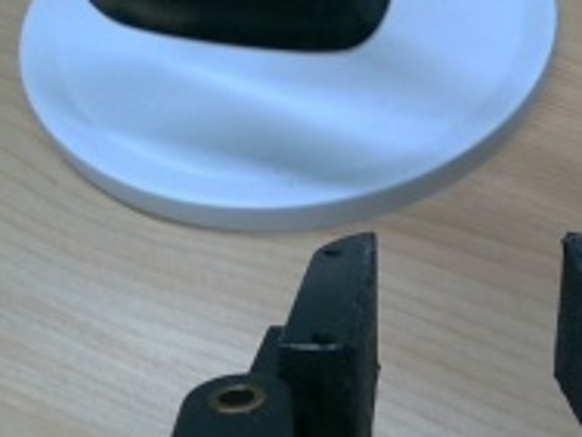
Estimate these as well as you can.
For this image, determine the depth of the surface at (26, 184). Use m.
0.252 m.
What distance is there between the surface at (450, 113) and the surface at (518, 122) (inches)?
1.0 in.
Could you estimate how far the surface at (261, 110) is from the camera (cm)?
24.4 cm.
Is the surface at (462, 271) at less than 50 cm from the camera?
Yep.
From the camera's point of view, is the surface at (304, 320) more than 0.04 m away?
Yep.
